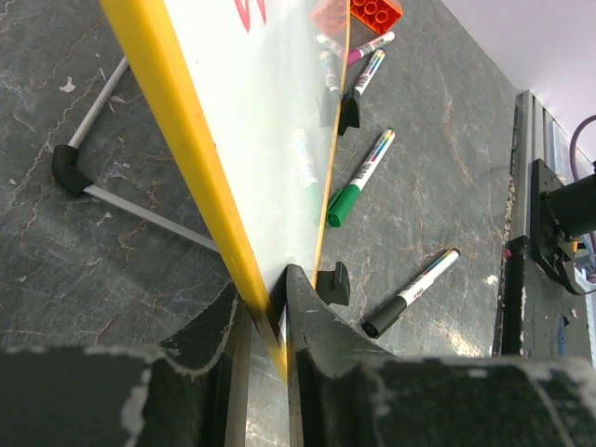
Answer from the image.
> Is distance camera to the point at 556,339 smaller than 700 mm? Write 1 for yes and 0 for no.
1
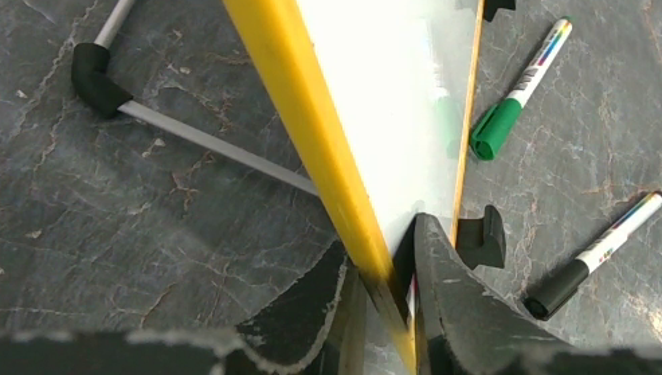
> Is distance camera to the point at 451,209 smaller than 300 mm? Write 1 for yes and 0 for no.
1
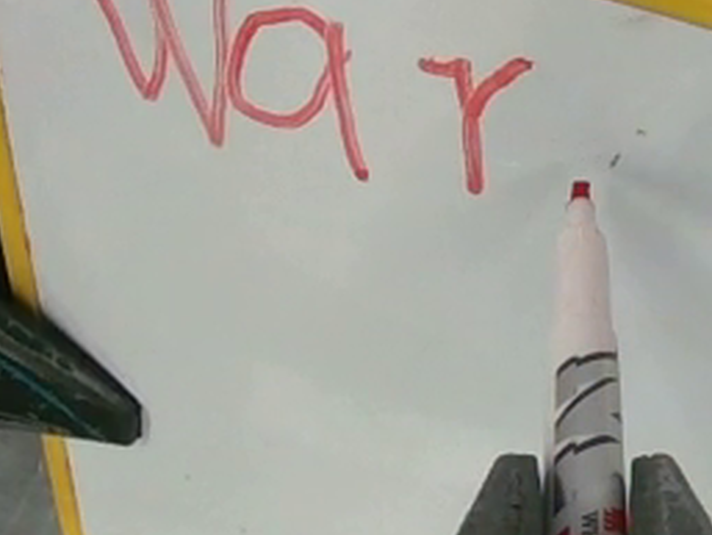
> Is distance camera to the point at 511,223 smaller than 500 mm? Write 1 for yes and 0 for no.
1
